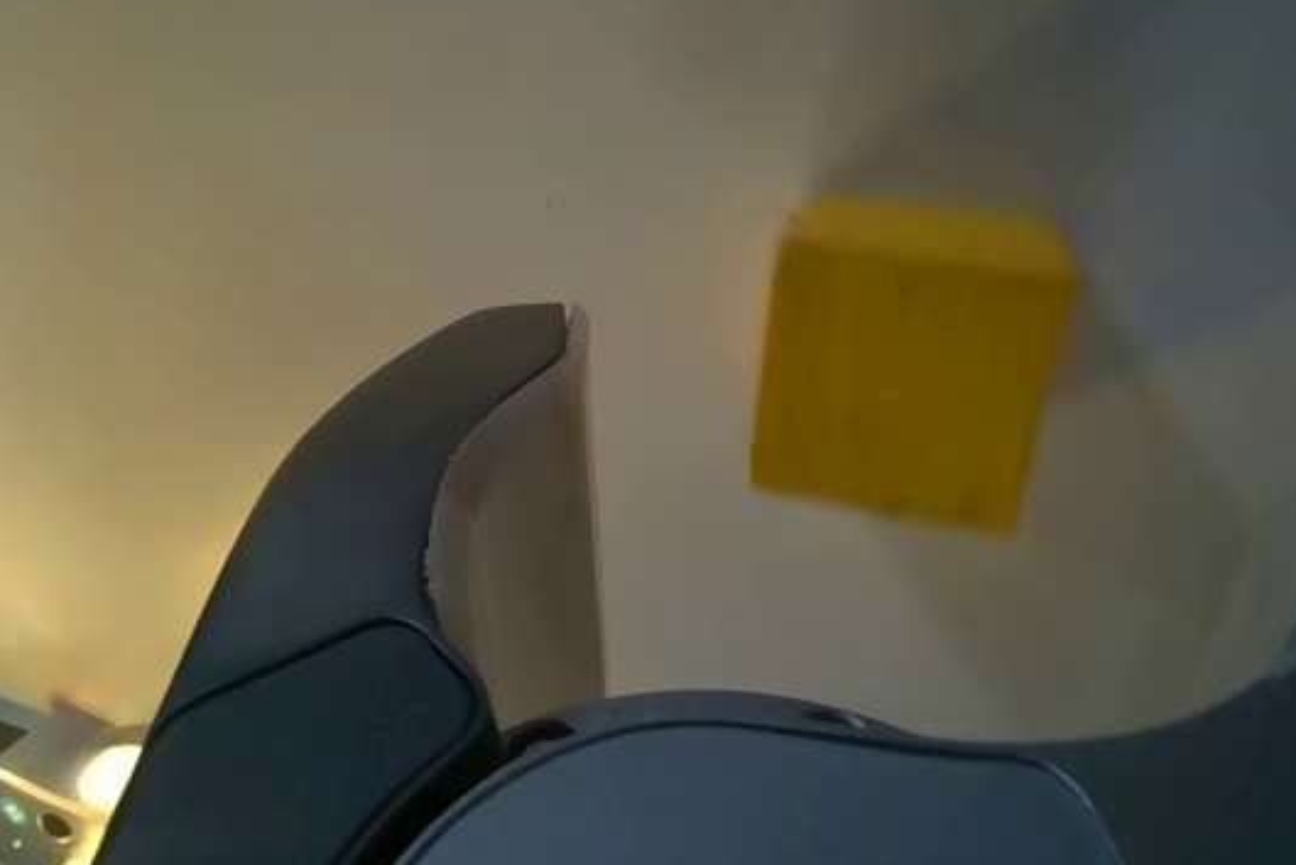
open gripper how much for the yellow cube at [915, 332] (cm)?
3.8 cm.
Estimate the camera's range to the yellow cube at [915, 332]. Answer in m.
0.133 m.
